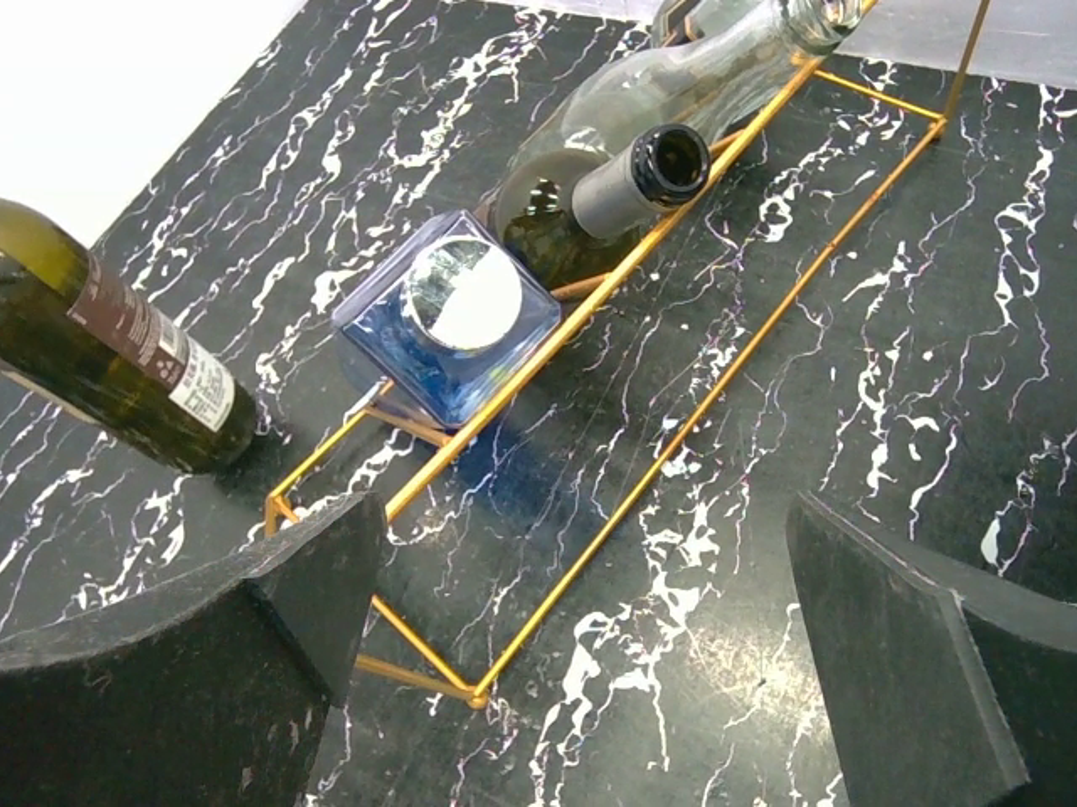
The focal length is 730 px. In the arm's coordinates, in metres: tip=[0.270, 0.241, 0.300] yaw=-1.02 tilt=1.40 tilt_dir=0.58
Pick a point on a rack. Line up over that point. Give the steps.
Rack: pixel (416, 680)
Going straight down, the gripper lands at: (681, 700)
Error right in the image ≈ -0.151 m
Error up in the image ≈ 0.016 m
Image right, in the arm's axes = (cos(yaw), sin(yaw)) = (cos(-1.02), sin(-1.02)) = (0.523, -0.852)
Image up, in the arm's axes = (-sin(yaw), cos(yaw)) = (0.852, 0.523)
Move = error right × image right + error up × image up = -0.151 × (0.523, -0.852) + 0.016 × (0.852, 0.523) = (-0.065, 0.137) m
Goal = tip + move = (0.270, 0.241) + (-0.065, 0.137) = (0.205, 0.378) m
Distance to move = √((-0.065)² + 0.137²) = 0.152 m
Lined up already (within 0.02 m)? 0.152 ≥ 0.02, so no
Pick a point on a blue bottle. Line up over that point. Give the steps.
Blue bottle: pixel (446, 318)
Going straight down, the gripper lands at: (681, 700)
Error right in the image ≈ -0.042 m
Error up in the image ≈ 0.075 m
Image right, in the arm's axes = (cos(yaw), sin(yaw)) = (cos(-1.02), sin(-1.02)) = (0.523, -0.852)
Image up, in the arm's axes = (-sin(yaw), cos(yaw)) = (0.852, 0.523)
Move = error right × image right + error up × image up = -0.042 × (0.523, -0.852) + 0.075 × (0.852, 0.523) = (0.042, 0.075) m
Goal = tip + move = (0.270, 0.241) + (0.042, 0.075) = (0.312, 0.316) m
Distance to move = √(0.042² + 0.075²) = 0.086 m
Lined up already (within 0.02 m)? 0.086 ≥ 0.02, so no
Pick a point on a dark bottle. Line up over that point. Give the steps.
Dark bottle: pixel (574, 227)
Going straight down, the gripper lands at: (681, 700)
Error right in the image ≈ -0.018 m
Error up in the image ≈ 0.174 m
Image right, in the arm's axes = (cos(yaw), sin(yaw)) = (cos(-1.02), sin(-1.02)) = (0.523, -0.852)
Image up, in the arm's axes = (-sin(yaw), cos(yaw)) = (0.852, 0.523)
Move = error right × image right + error up × image up = -0.018 × (0.523, -0.852) + 0.174 × (0.852, 0.523) = (0.139, 0.106) m
Goal = tip + move = (0.270, 0.241) + (0.139, 0.106) = (0.409, 0.347) m
Distance to move = √(0.139² + 0.106²) = 0.175 m
Lined up already (within 0.02 m)? 0.175 ≥ 0.02, so no
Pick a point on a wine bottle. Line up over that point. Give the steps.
Wine bottle: pixel (0, 281)
Going straight down, the gripper lands at: (681, 700)
Error right in the image ≈ -0.288 m
Error up in the image ≈ 0.167 m
Image right, in the arm's axes = (cos(yaw), sin(yaw)) = (cos(-1.02), sin(-1.02)) = (0.523, -0.852)
Image up, in the arm's axes = (-sin(yaw), cos(yaw)) = (0.852, 0.523)
Move = error right × image right + error up × image up = -0.288 × (0.523, -0.852) + 0.167 × (0.852, 0.523) = (-0.008, 0.333) m
Goal = tip + move = (0.270, 0.241) + (-0.008, 0.333) = (0.262, 0.574) m
Distance to move = √((-0.008)² + 0.333²) = 0.333 m
Lined up already (within 0.02 m)? 0.333 ≥ 0.02, so no
